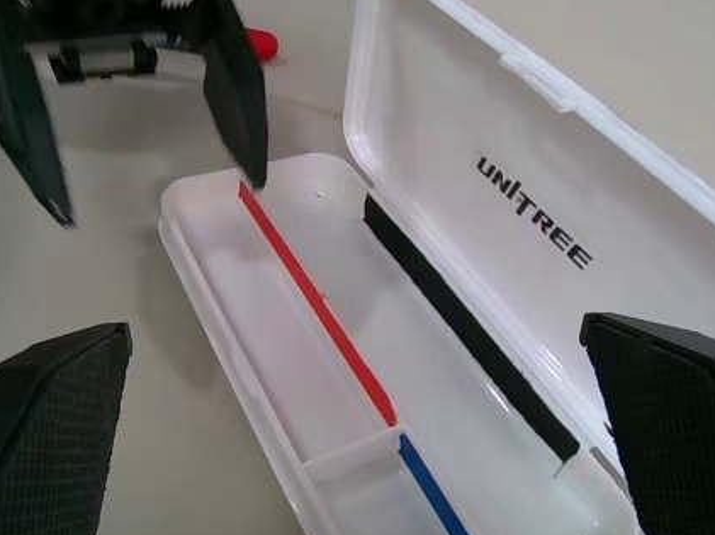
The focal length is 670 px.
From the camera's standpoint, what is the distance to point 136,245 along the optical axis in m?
0.275

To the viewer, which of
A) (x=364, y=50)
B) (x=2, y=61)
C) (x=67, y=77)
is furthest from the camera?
(x=364, y=50)

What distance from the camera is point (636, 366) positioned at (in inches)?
3.55

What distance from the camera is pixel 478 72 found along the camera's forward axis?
0.776ft

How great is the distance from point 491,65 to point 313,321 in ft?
0.364

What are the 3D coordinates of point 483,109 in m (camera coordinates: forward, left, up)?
(0.239, -0.044, 0.055)

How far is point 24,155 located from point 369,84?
159mm

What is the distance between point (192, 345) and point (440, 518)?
10.6 centimetres

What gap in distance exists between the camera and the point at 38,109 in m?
0.184

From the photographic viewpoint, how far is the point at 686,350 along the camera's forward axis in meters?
0.080

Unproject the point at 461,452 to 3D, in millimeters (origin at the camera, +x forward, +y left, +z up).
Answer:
(222, -34, -61)

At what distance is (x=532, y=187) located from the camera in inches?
8.83

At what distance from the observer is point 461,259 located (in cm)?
27.5

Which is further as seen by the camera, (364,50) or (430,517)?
(364,50)

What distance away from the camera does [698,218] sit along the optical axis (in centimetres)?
17.0

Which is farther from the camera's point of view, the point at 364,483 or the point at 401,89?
the point at 401,89

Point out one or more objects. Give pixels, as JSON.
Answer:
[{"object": "red marker", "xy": [258, 41]}]

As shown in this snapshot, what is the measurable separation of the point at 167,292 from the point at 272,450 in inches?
3.25
